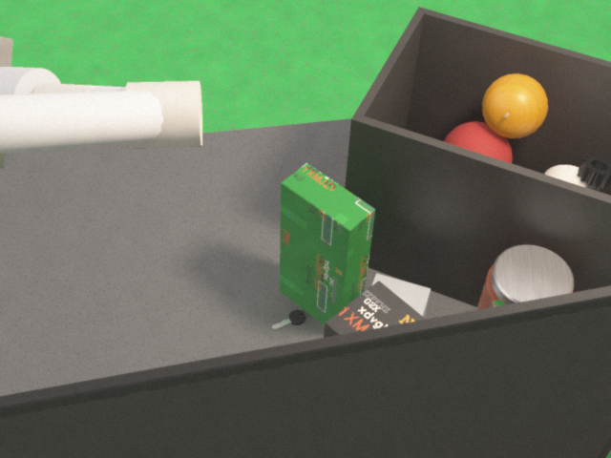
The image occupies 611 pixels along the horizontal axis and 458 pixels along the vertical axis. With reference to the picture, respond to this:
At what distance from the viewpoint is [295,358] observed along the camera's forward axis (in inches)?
19.50

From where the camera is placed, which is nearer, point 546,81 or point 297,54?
point 546,81

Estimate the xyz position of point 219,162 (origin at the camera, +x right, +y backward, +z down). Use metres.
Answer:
(-0.109, -1.158, -0.084)

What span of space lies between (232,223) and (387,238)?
0.652 feet

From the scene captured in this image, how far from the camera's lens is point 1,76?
808 millimetres

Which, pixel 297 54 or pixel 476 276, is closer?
pixel 476 276

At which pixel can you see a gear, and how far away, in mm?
(595, 172), 941 mm

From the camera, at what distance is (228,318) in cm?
100.7

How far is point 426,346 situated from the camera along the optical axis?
1.698 ft

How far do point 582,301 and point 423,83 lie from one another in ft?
1.96

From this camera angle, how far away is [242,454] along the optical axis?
0.57 metres

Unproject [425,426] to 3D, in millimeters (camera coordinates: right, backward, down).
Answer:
(78, -597, 129)

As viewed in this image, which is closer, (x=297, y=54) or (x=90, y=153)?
(x=90, y=153)

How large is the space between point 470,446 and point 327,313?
0.36m

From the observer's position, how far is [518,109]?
0.94 metres

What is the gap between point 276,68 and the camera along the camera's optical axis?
7.549ft

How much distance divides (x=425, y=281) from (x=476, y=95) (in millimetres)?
225

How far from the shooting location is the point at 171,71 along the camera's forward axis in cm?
228.2
